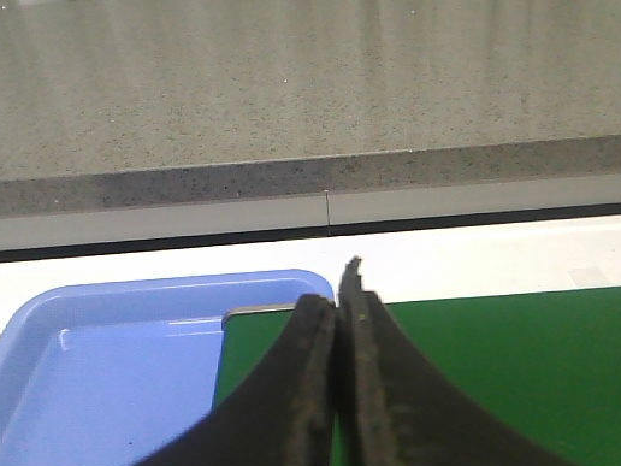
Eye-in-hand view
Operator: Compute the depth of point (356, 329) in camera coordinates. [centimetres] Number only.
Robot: 9.8
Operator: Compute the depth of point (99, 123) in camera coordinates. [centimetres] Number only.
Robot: 64.3
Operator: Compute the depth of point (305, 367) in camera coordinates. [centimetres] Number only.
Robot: 8.7
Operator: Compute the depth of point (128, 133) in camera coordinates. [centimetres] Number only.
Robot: 62.2
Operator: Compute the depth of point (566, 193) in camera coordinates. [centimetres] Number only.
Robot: 58.4
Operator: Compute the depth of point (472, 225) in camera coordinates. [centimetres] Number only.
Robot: 60.6
